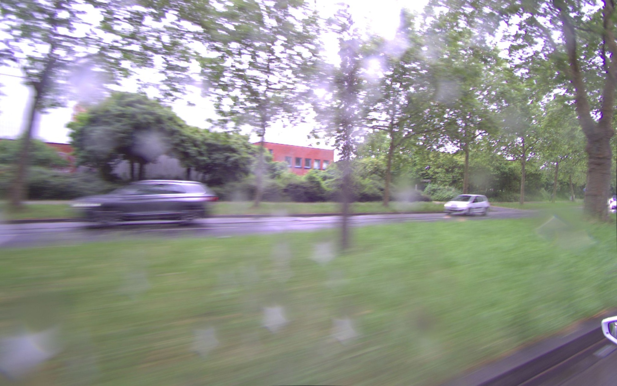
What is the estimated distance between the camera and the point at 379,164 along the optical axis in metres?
37.2

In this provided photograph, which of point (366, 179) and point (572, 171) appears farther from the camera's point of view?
point (572, 171)

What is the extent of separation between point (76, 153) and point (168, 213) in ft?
53.8

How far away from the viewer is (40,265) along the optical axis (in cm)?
484

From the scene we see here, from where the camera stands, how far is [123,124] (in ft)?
68.8

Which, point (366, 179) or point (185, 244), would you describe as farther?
point (366, 179)

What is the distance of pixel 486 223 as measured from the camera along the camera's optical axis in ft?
31.2

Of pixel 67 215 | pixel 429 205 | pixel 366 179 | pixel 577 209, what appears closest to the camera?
pixel 577 209

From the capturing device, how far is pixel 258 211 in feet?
55.5

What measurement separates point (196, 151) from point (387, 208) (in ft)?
48.5

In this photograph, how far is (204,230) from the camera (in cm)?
1090

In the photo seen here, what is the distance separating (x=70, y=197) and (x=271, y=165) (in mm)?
16639

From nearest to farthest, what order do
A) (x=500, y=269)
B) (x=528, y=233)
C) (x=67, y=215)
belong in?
(x=500, y=269) → (x=528, y=233) → (x=67, y=215)

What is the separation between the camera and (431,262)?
5273 mm

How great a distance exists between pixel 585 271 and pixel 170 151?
22.7 meters

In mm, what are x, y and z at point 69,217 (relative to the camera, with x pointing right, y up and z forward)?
(-9739, -853, 12750)

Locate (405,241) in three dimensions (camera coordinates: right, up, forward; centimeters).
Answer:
(203, -96, 680)

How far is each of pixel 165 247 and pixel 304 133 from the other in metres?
16.8

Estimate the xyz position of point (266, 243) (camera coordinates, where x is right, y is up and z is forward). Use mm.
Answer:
(-921, -962, 6545)

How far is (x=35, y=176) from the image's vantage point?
19097mm

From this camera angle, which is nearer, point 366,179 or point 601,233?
point 601,233

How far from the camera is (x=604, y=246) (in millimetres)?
6238

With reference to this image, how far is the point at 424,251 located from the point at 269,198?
20.9 metres
